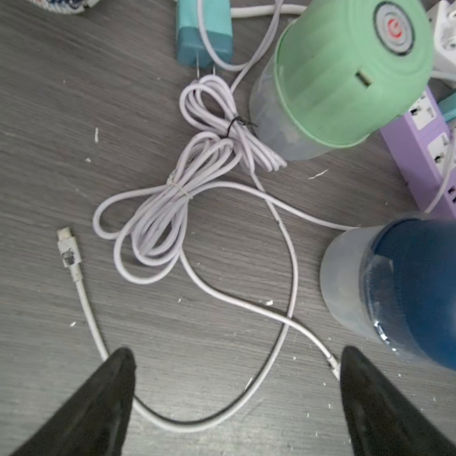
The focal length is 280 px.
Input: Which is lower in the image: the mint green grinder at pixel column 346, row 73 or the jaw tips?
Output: the jaw tips
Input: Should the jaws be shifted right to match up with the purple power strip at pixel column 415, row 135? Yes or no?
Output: yes
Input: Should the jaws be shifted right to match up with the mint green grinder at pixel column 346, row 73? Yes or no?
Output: yes
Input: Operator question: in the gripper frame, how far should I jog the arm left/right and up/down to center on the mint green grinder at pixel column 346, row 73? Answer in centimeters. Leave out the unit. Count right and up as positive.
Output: (6.0, 8.1)
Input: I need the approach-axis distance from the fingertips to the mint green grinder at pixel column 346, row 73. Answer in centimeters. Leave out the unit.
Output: 9.5
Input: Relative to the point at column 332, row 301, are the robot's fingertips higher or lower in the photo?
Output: lower
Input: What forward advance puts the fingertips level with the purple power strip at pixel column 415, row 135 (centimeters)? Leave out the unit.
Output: 19.8
